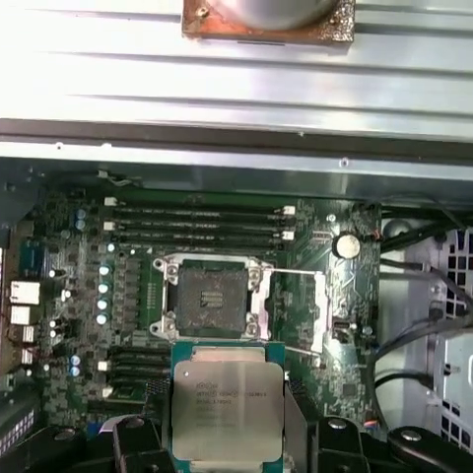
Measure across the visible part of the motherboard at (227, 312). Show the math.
Physical size ≈ 28.5 cm
Edge pixels: (42, 306), (375, 317)
Size in the image = sqrt((375 - 42)^2 + (317 - 306)^2) = 333 px
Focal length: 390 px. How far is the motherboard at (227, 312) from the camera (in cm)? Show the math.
Depth = focal length * physical size / size in the image = 390 * 28.5 / 333 = 33.4 cm
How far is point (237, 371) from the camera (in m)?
0.150
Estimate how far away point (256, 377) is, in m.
0.150
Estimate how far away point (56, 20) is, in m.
0.364
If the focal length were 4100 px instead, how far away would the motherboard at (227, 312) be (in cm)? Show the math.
Depth = focal length * physical size / size in the image = 4100 * 28.5 / 333 = 350.9 cm
